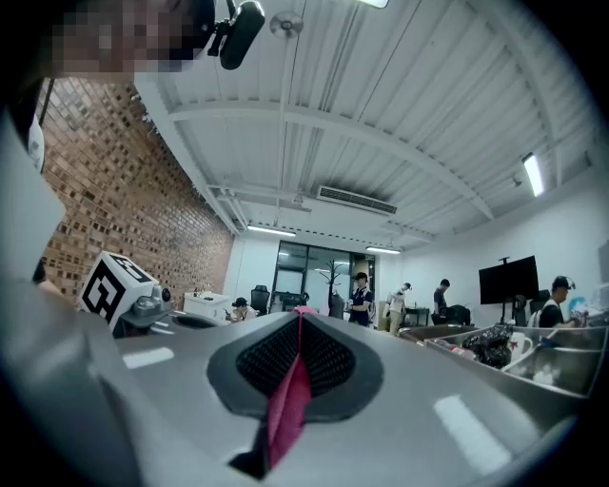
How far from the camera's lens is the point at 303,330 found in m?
0.096

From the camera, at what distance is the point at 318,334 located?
0.084 m

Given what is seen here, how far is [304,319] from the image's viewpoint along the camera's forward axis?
0.097m

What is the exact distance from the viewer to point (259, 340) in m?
0.064

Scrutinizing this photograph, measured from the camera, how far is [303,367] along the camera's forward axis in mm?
90

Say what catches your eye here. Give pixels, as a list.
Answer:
- cloth (286, 411)

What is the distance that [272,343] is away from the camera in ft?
0.237
